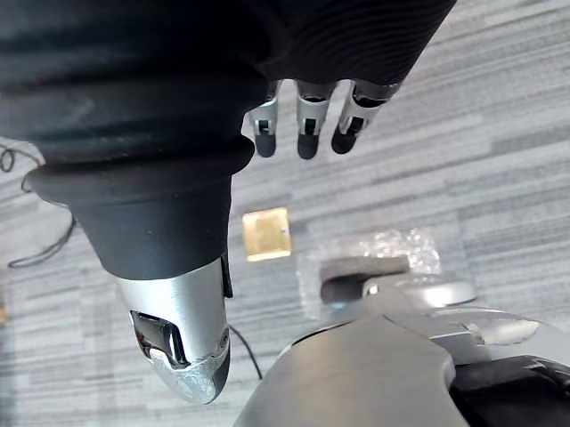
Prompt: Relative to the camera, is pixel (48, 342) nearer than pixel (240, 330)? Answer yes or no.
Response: No

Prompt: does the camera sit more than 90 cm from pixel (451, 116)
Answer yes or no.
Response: No

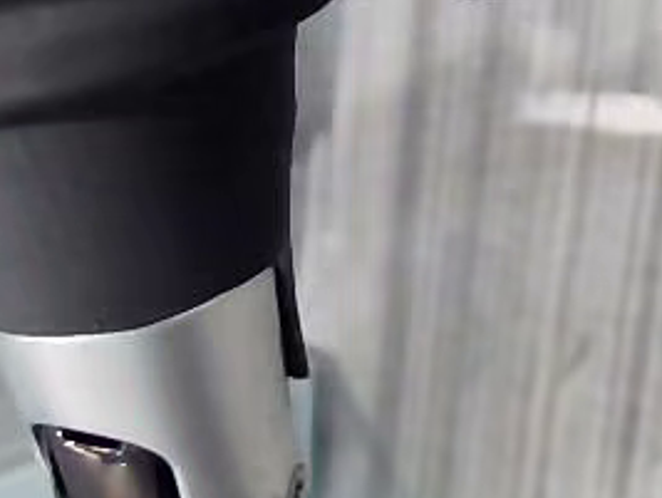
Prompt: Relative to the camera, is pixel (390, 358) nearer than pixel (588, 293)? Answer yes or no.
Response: No

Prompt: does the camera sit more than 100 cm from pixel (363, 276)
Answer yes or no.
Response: No

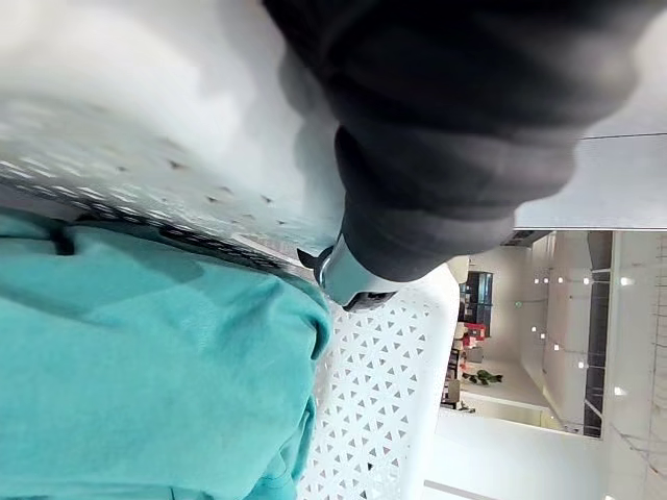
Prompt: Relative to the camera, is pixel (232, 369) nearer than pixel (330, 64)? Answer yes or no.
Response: No

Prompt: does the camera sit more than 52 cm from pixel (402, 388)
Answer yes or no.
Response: No

